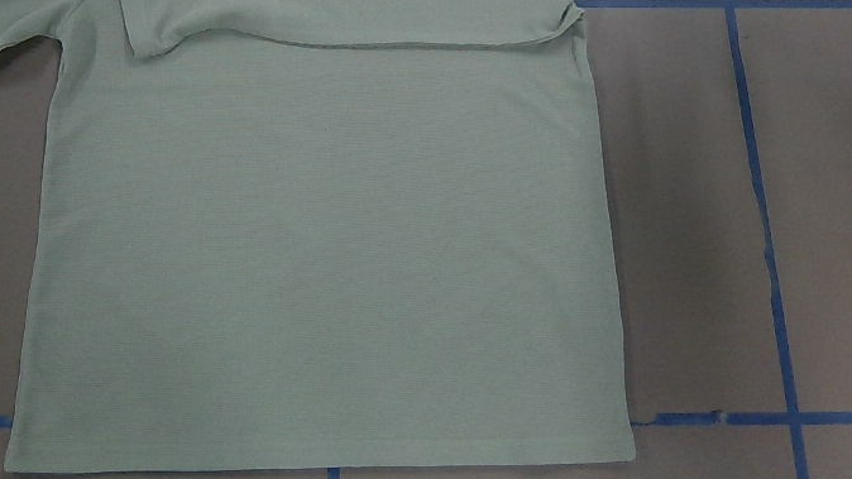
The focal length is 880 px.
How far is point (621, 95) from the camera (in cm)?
86.3
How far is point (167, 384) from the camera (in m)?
0.762
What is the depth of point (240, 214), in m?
0.815
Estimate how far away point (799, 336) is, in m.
0.789
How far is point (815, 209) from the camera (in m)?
0.825
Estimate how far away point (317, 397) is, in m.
0.763
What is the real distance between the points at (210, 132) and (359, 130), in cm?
14.3
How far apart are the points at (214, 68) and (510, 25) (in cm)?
29.5
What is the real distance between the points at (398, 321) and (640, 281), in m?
0.222
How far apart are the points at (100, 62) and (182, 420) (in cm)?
34.6
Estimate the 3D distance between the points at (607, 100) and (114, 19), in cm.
49.4
